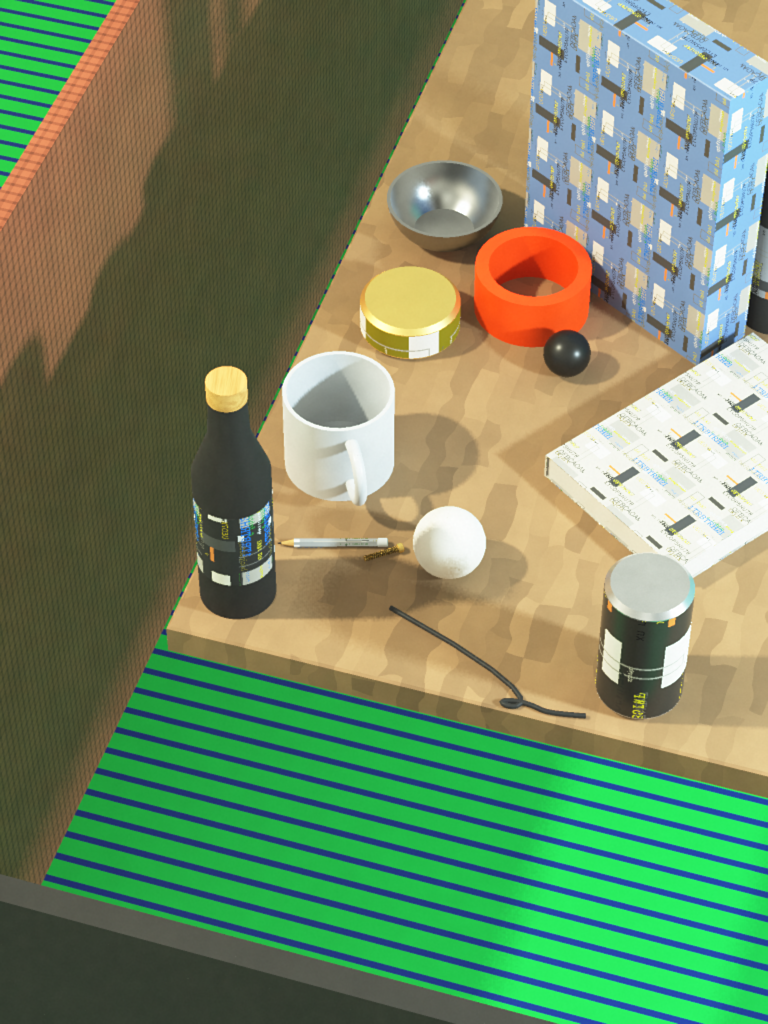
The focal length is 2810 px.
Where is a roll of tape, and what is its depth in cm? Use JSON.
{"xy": [538, 262], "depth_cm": 242.3}
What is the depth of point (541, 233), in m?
2.402
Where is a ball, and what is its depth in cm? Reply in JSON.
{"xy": [449, 542], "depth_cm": 216.2}
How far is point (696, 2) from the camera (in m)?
2.696
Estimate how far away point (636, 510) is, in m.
2.218
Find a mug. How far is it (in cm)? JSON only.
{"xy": [338, 426], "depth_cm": 230.9}
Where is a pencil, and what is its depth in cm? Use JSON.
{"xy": [337, 542], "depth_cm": 222.0}
